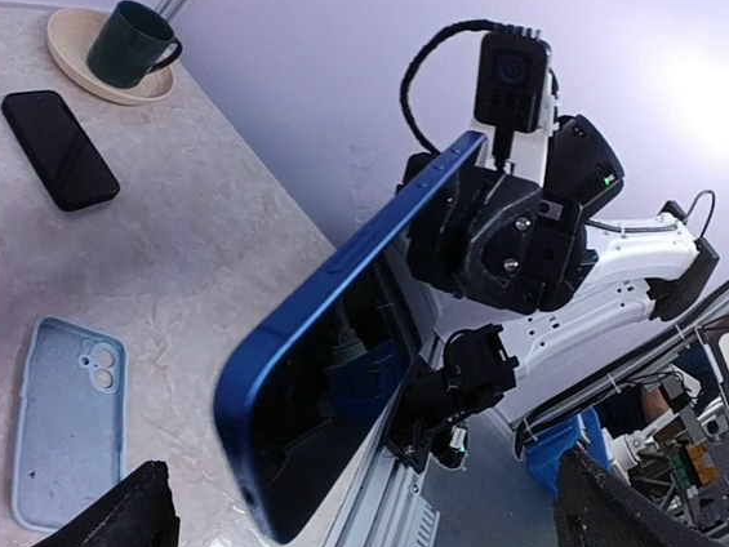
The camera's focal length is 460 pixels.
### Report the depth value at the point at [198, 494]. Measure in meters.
Around 0.292 meters.

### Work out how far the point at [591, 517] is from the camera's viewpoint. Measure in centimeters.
I'd say 7.8 centimeters.

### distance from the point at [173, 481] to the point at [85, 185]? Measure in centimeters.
My estimate is 27.1 centimeters.

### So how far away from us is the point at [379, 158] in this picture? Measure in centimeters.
The depth is 69.9 centimeters.

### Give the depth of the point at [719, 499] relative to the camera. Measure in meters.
It's roughly 2.502 meters from the lens.

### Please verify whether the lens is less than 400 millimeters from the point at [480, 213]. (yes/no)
yes

